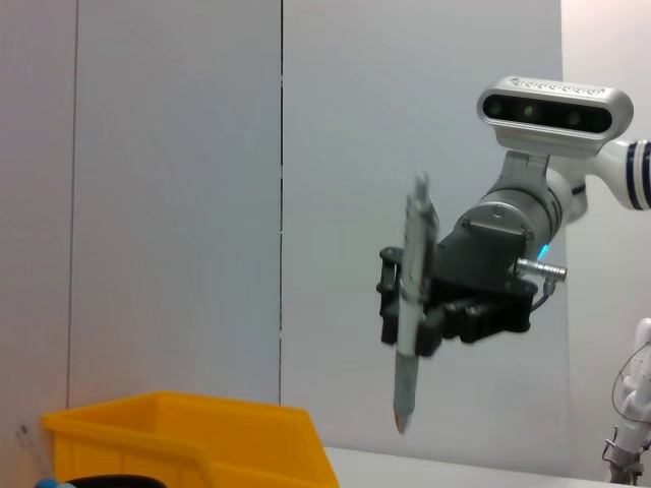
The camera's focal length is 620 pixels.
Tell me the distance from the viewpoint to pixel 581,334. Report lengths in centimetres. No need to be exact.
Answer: ~231 cm
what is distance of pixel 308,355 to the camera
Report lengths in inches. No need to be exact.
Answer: ~36 in
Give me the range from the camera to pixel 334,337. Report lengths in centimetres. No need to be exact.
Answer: ~91 cm
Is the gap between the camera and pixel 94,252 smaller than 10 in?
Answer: No
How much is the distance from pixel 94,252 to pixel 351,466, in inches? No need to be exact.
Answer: ~17 in
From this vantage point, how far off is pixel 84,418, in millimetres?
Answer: ~565 mm
